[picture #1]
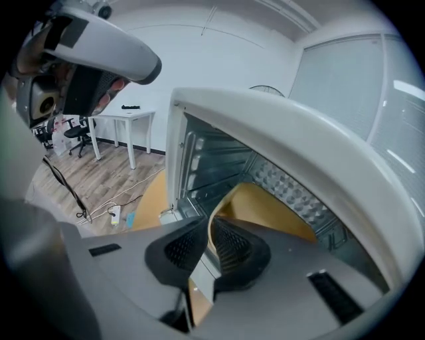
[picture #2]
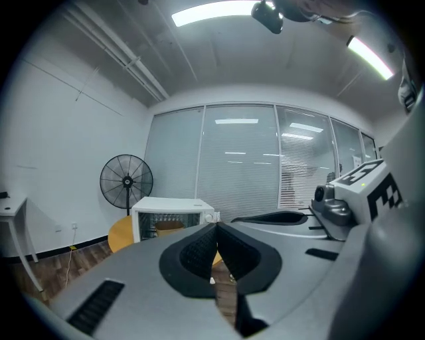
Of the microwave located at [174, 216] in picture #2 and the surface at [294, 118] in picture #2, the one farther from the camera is the surface at [294, 118] in picture #2.
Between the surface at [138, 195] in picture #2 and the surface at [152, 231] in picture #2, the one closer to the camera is the surface at [152, 231] in picture #2.
